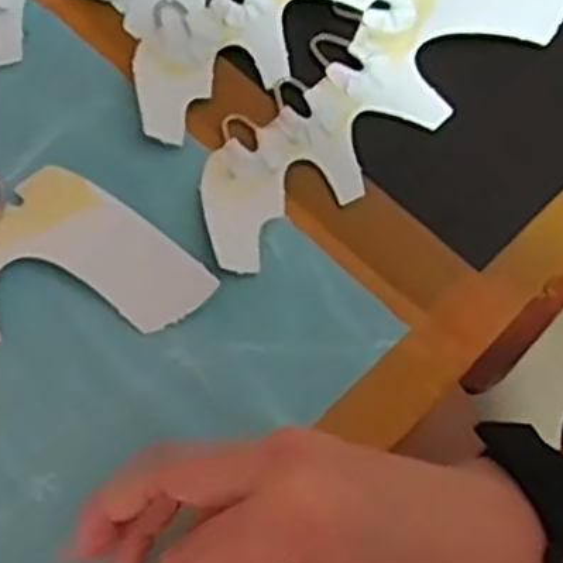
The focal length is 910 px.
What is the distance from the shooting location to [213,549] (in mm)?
282

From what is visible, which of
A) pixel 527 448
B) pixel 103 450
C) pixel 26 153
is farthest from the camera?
pixel 26 153

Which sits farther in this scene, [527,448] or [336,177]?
[336,177]

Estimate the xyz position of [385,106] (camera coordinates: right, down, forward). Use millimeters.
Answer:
(49, -83, 443)

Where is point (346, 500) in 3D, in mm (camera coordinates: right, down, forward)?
(20, 68, 281)

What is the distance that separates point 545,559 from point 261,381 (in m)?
0.135

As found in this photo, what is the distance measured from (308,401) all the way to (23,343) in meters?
0.123

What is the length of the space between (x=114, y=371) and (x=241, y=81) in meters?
0.156

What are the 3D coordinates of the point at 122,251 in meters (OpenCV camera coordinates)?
(-0.069, -0.013, 0.389)

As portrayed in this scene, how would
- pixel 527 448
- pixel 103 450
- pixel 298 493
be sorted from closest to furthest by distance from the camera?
pixel 298 493, pixel 527 448, pixel 103 450

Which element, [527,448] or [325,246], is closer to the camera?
[527,448]

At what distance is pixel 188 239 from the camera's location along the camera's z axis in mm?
395

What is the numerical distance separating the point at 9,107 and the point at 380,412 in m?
0.219

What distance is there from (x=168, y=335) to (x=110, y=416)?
0.043 meters

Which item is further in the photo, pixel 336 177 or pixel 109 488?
pixel 336 177

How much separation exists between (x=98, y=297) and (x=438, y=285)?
0.498ft

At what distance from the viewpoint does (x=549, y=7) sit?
1.548 feet

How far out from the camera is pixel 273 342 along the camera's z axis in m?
0.393

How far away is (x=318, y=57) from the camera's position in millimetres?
450

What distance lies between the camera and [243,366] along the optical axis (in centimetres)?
38.6

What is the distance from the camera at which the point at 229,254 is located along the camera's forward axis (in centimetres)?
39.6

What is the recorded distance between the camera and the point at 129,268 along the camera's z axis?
15.26 inches

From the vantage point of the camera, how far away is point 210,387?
15.06 inches
